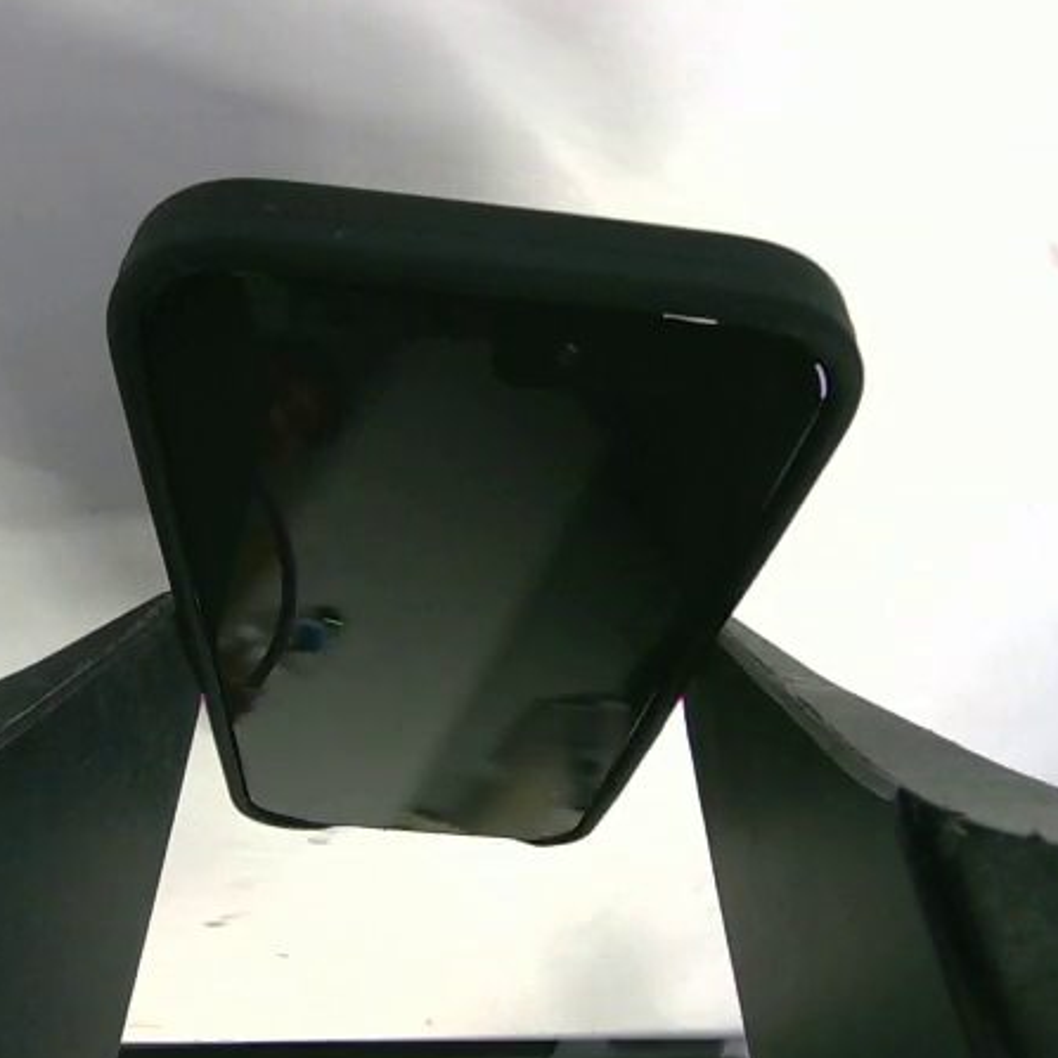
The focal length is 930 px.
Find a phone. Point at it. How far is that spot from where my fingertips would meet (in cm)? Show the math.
Where the fingertips would meet: pixel (441, 622), depth ~ 14.9 cm
Phone: pixel (481, 457), depth ~ 10.4 cm
Ahead = object depth - fingertip depth = 10.4 - 14.9 = -4.5 cm
Right of the fingertips ~ 0.6 cm
Down from the fingertips ~ -2.3 cm
Total distance = sqrt(ahead**2 + right**2 + down**2) = sqrt((-4.5)**2 + 0.6**2 + (-2.3)**2) = 5.1 cm
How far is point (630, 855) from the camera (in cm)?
35.8
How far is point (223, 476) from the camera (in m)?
0.11
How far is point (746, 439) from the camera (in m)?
0.10
